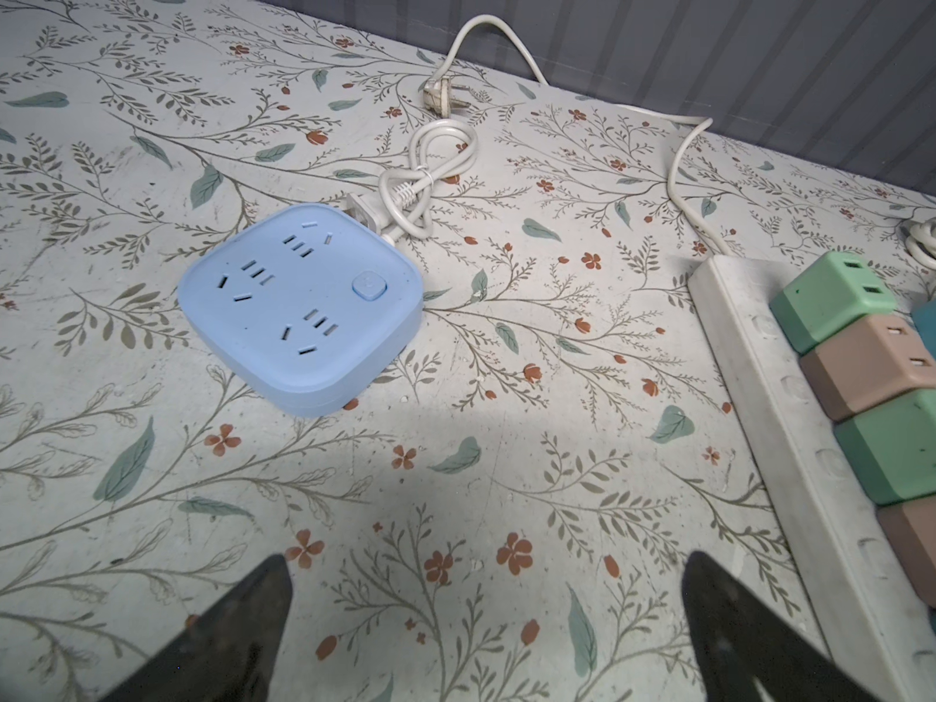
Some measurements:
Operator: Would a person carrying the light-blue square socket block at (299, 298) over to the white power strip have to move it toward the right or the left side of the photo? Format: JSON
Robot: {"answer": "right"}
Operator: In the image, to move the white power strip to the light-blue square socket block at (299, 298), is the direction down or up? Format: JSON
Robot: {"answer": "up"}
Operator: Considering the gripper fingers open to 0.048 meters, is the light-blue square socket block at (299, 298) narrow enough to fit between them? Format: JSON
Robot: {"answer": false}
